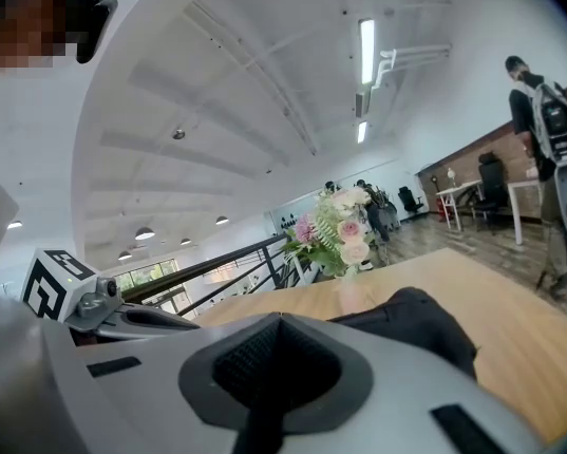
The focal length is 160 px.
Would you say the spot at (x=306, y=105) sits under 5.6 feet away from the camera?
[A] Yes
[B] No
[B] No
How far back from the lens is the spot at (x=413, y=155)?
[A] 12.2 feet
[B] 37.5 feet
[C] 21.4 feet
[A] 12.2 feet
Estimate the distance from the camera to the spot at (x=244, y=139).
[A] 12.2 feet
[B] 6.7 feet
[A] 12.2 feet
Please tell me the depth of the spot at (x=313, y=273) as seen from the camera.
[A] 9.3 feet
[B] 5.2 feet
[A] 9.3 feet
